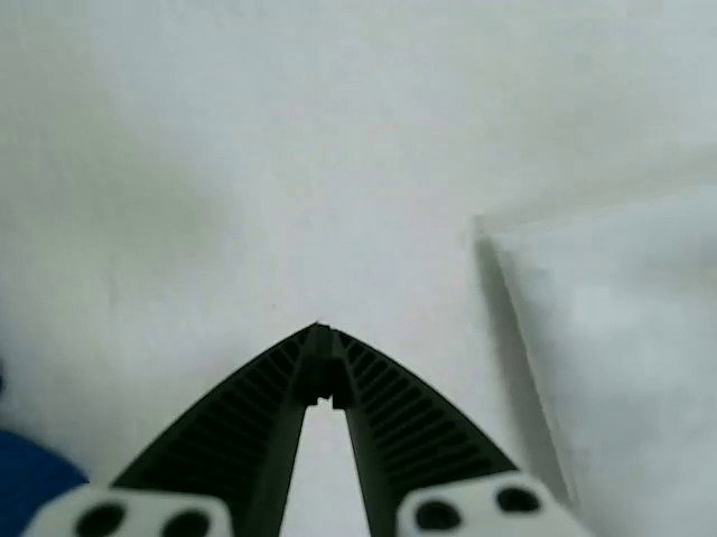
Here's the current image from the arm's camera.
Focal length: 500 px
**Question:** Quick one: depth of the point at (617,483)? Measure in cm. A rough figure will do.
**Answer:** It's about 20 centimeters away.

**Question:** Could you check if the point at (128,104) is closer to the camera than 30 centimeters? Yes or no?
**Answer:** Yes.

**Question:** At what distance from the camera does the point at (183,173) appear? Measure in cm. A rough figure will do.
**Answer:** I'd say 17 centimeters.

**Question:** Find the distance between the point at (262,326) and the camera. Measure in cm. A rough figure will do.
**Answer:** 19 centimeters.

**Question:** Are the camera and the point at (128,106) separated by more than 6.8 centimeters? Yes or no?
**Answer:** Yes.

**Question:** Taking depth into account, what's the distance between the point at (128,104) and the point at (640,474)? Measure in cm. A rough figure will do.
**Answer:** Best guess: 23 centimeters.

